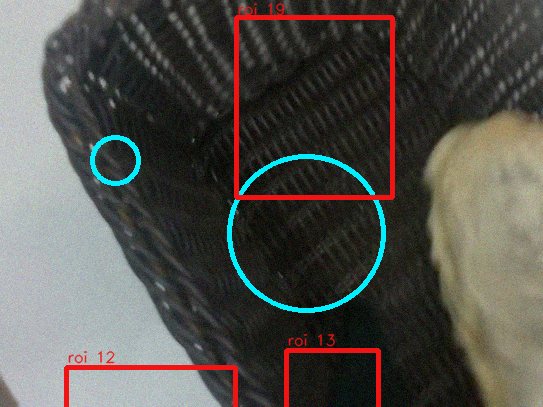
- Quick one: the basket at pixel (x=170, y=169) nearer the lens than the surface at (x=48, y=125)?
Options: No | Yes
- Yes
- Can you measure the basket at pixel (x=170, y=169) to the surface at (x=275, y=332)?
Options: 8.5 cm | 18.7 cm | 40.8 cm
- 8.5 cm
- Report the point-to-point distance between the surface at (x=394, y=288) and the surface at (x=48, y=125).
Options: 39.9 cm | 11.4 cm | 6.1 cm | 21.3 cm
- 21.3 cm
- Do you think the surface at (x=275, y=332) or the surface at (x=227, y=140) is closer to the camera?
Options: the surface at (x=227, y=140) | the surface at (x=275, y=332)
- the surface at (x=275, y=332)
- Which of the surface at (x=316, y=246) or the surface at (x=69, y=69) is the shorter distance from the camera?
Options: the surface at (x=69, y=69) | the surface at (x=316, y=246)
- the surface at (x=69, y=69)
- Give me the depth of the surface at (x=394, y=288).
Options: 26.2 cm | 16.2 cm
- 26.2 cm
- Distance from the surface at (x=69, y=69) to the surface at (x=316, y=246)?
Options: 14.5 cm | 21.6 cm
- 14.5 cm
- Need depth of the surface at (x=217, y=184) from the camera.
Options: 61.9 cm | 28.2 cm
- 28.2 cm
